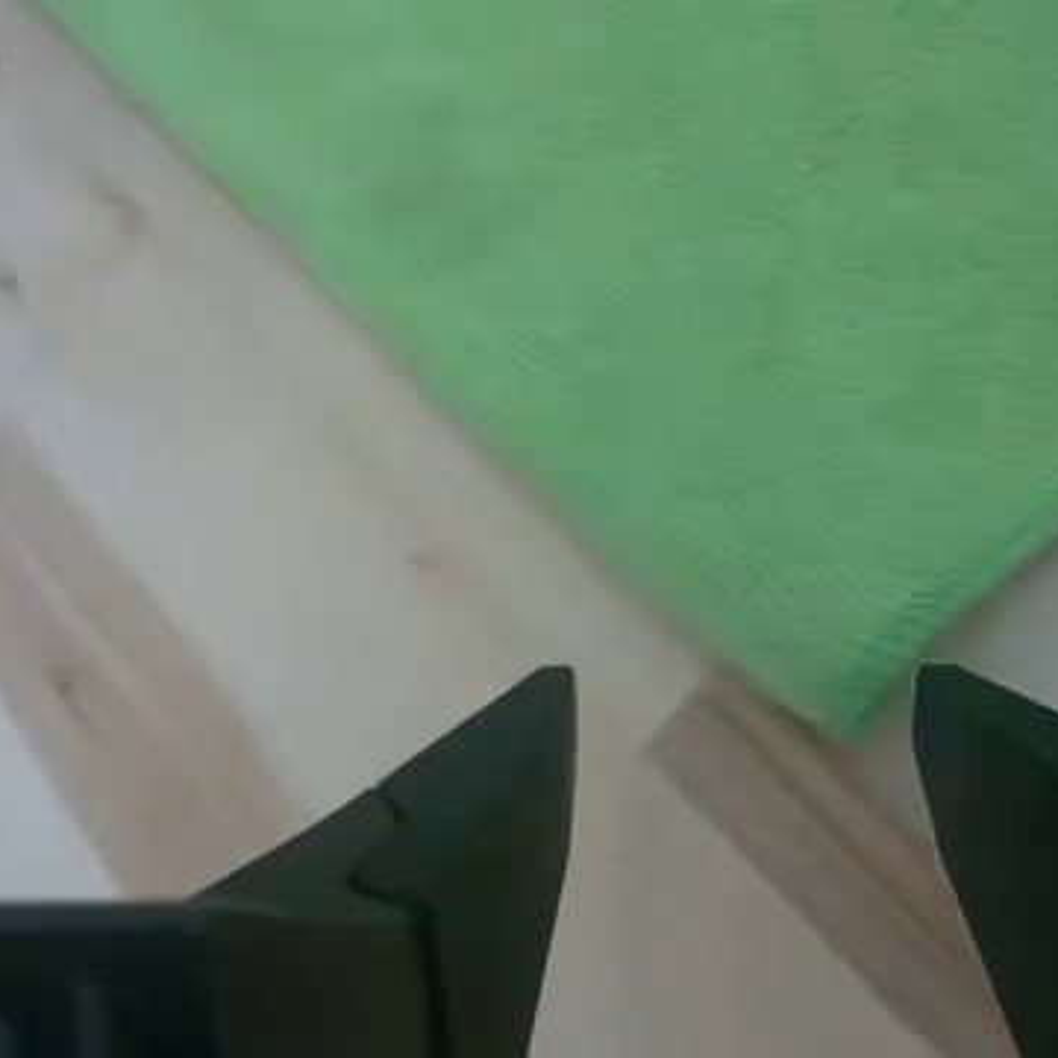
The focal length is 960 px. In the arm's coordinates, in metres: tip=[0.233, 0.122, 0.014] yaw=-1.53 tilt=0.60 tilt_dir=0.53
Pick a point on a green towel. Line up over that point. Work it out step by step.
Green towel: at (824, 265)
Spot straight below the gripper: (796, 694)
Error right in the image: about 0.006 m
Error up in the image: about 0.067 m
Image right, in the arm's axes = (cos(yaw), sin(yaw)) = (cos(-1.53), sin(-1.53)) = (0.041, -0.999)
Image up, in the arm's axes = (-sin(yaw), cos(yaw)) = (0.999, 0.041)
Move = error right * image right + error up * image up = 0.006 * (0.041, -0.999) + 0.067 * (0.999, 0.041) = (0.067, -0.003) m
Target = tip + move = (0.233, 0.122) + (0.067, -0.003) = (0.300, 0.119) m
Length of the move = sqrt(0.067^2 + (-0.003)^2) = 0.067 m
Lined up to begin with (within 0.02 m)? 0.067 >= 0.02, so no
